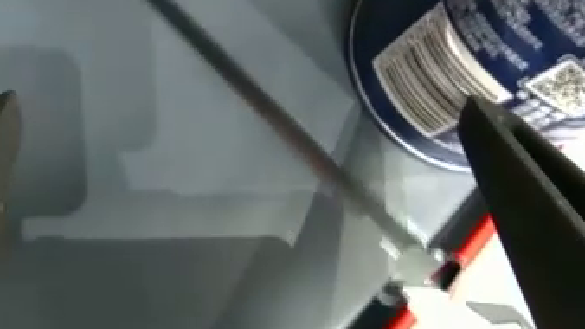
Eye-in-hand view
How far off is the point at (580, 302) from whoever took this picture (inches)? 3.8
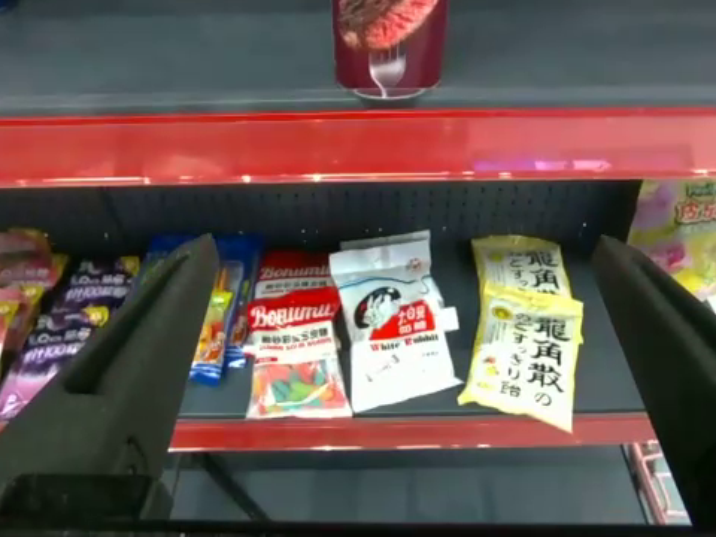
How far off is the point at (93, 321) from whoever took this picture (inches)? 26.6
